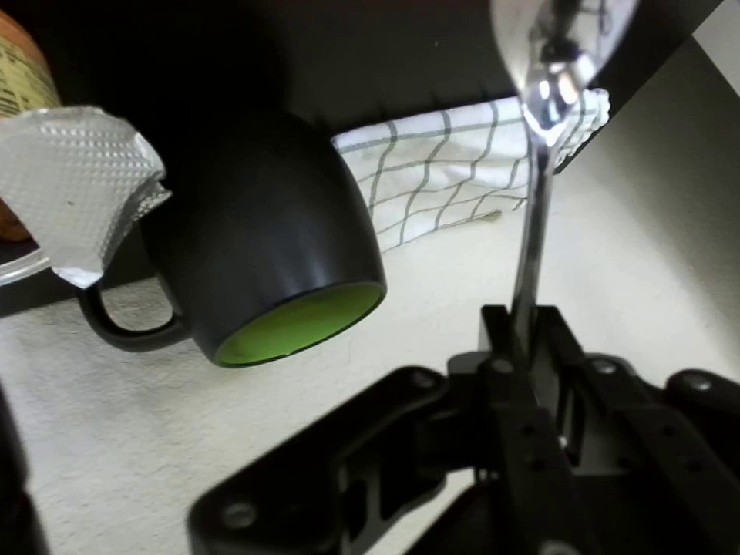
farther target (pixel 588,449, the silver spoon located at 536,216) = The silver spoon located at 536,216
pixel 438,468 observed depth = 4.8in
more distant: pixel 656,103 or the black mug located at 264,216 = Pixel 656,103
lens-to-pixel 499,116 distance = 14.6in
